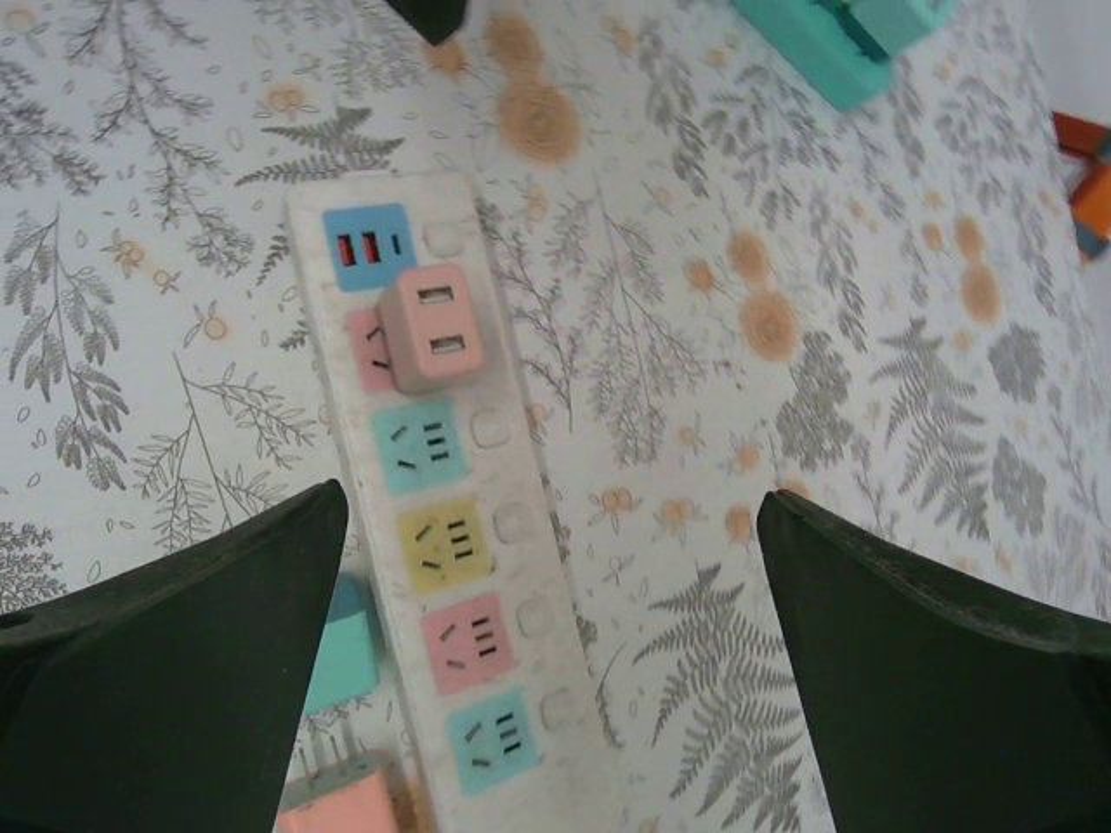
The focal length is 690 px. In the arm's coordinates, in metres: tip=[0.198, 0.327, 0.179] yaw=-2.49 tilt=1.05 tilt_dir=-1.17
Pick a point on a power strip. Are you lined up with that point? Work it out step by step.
Power strip: at (441, 476)
Going straight down, the gripper lands at: (415, 502)
Error right in the image ≈ 0.011 m
Error up in the image ≈ 0.011 m
Image right, in the arm's axes = (cos(yaw), sin(yaw)) = (cos(-2.49), sin(-2.49)) = (-0.795, -0.606)
Image up, in the arm's axes = (-sin(yaw), cos(yaw)) = (0.606, -0.795)
Move = error right · image right + error up · image up = 0.011 · (-0.795, -0.606) + 0.011 · (0.606, -0.795) = (-0.002, -0.015) m
New position = tip + move = (0.198, 0.327) + (-0.002, -0.015) = (0.196, 0.312) m
Length of the move = √((-0.002)² + (-0.015)²) = 0.015 m
Lined up (within 0.02 m)? 0.015 < 0.02, so yes
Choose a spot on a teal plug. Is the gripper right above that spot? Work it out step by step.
Teal plug: at (344, 672)
Going straight down, the gripper lands at: (415, 502)
Error right in the image ≈ -0.025 m
Error up in the image ≈ -0.065 m
Image right, in the arm's axes = (cos(yaw), sin(yaw)) = (cos(-2.49), sin(-2.49)) = (-0.795, -0.606)
Image up, in the arm's axes = (-sin(yaw), cos(yaw)) = (0.606, -0.795)
Move = error right · image right + error up · image up = -0.025 · (-0.795, -0.606) + (-0.065) · (0.606, -0.795) = (-0.020, 0.067) m
New position = tip + move = (0.198, 0.327) + (-0.020, 0.067) = (0.178, 0.394) m
Length of the move = √((-0.020)² + 0.067²) = 0.070 m
Lined up (within 0.02 m)? 0.070 ≥ 0.02, so no
